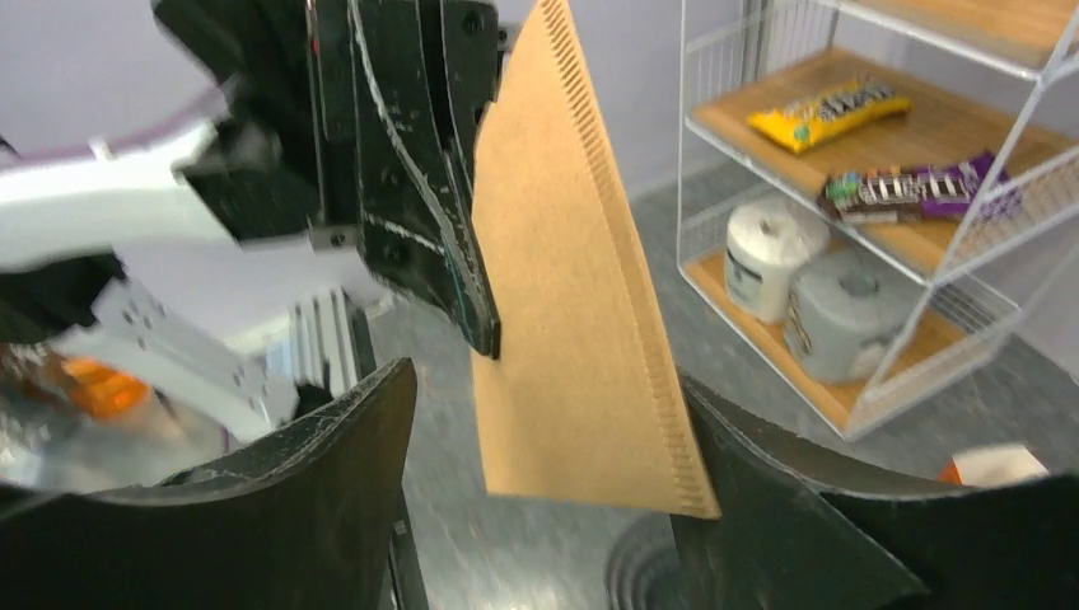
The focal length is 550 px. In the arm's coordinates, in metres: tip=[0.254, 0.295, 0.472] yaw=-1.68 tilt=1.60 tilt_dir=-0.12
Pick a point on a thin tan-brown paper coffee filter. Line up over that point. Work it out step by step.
Thin tan-brown paper coffee filter: pixel (585, 432)
Spot straight below the gripper: (529, 370)
Error right in the image ≈ 0.014 m
Error up in the image ≈ -0.023 m
Image right, in the arm's axes = (cos(yaw), sin(yaw)) = (cos(-1.68), sin(-1.68)) = (-0.109, -0.994)
Image up, in the arm's axes = (-sin(yaw), cos(yaw)) = (0.994, -0.109)
Move = error right * image right + error up * image up = 0.014 * (-0.109, -0.994) + (-0.023) * (0.994, -0.109) = (-0.024, -0.011) m
New position = tip + move = (0.254, 0.295) + (-0.024, -0.011) = (0.230, 0.284) m
Distance to move = sqrt((-0.024)^2 + (-0.011)^2) = 0.026 m
Lined up before moving (within 0.02 m)? 0.026 >= 0.02, so no
